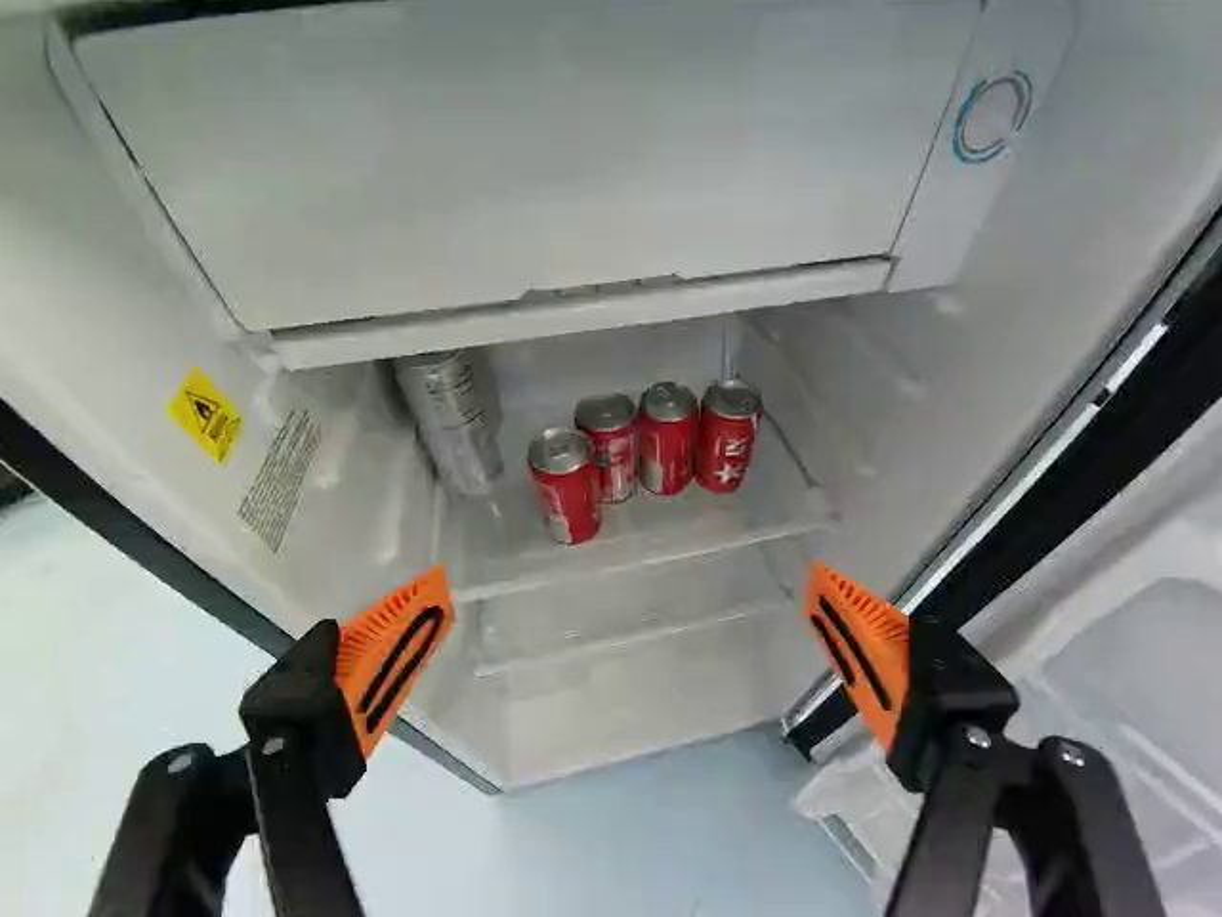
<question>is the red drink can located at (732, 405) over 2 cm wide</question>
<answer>Yes</answer>
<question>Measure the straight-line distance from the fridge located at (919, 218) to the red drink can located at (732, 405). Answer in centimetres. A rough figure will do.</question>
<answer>20</answer>
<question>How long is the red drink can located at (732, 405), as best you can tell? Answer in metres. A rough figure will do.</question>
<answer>0.11</answer>
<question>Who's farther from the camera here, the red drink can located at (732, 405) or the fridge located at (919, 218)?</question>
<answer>red drink can</answer>
